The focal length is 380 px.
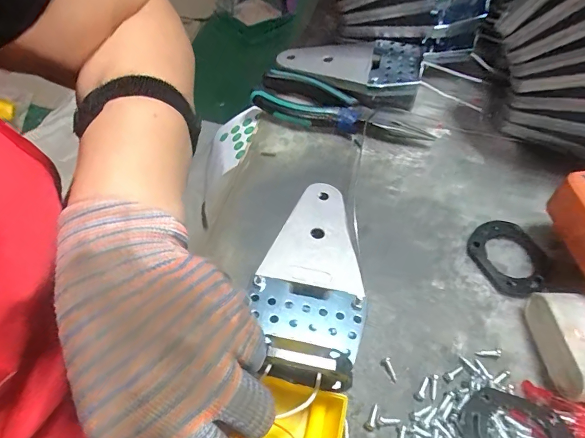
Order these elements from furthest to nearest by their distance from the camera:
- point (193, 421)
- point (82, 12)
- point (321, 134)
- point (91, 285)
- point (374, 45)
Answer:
point (374, 45), point (321, 134), point (82, 12), point (91, 285), point (193, 421)

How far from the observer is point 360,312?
0.223 meters

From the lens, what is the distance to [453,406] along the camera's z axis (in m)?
0.220

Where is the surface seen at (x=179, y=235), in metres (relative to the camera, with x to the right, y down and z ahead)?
(-0.057, 0.008, 0.195)

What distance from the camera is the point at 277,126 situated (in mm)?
341

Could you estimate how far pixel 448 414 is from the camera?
0.218m

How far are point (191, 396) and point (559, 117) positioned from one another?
351 mm

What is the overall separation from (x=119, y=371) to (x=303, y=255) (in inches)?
5.17

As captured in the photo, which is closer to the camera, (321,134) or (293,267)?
(293,267)

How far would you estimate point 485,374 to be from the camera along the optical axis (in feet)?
0.761

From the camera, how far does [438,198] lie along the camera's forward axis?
1.016 ft

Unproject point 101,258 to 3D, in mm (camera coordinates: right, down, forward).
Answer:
(-85, 18, 172)

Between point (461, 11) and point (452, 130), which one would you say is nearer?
point (452, 130)

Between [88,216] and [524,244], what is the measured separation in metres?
0.289

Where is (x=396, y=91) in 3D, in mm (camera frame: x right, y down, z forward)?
(95, -116, 350)

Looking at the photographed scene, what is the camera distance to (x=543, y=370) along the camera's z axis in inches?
9.58

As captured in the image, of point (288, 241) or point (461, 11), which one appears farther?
point (461, 11)

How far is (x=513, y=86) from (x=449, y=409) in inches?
10.61

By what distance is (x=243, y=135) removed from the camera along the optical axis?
1.138 ft

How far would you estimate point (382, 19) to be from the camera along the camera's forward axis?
1.272 ft

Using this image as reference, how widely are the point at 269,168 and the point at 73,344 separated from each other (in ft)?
0.637

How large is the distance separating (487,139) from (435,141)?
5.5 cm

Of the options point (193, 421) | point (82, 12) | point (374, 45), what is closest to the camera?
point (193, 421)
